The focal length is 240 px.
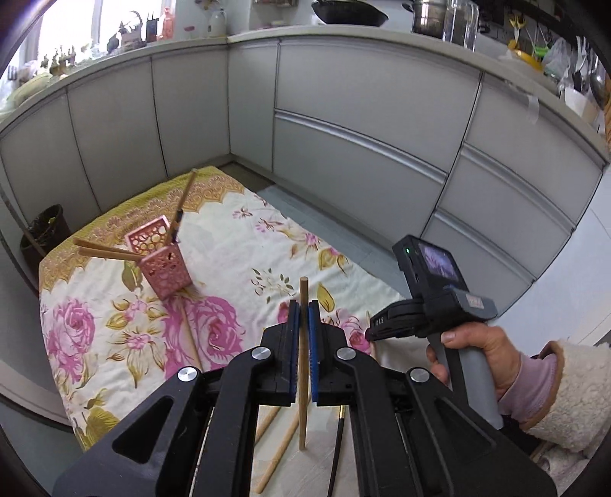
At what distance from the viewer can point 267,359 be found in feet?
0.252

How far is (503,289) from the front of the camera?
0.565m

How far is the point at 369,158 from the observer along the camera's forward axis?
0.716 metres

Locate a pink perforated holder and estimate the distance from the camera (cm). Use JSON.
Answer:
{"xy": [159, 264], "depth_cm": 29.1}

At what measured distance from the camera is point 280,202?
1081mm

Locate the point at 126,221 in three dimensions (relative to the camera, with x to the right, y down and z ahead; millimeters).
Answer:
(-428, -68, 439)

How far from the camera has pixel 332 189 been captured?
2.956 feet

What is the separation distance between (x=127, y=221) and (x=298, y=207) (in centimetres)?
74.8

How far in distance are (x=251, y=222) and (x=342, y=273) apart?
21.7 cm

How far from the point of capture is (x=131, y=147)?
2.562 ft

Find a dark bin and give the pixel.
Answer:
(48, 233)

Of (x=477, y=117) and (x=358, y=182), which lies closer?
(x=477, y=117)

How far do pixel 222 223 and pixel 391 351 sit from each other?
0.401 meters

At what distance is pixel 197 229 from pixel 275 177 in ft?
2.498

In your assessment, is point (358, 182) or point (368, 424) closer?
point (368, 424)

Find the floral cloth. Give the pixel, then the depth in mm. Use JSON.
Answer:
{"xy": [237, 245], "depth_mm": 435}

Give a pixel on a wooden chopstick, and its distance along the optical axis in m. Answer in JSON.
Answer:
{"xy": [304, 291], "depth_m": 0.132}

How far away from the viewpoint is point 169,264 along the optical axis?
306mm

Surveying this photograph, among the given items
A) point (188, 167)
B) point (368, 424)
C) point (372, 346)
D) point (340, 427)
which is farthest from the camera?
point (188, 167)

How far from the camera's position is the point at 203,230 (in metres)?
0.454

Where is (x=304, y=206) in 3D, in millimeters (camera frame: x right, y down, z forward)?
(-4, -201, 1076)
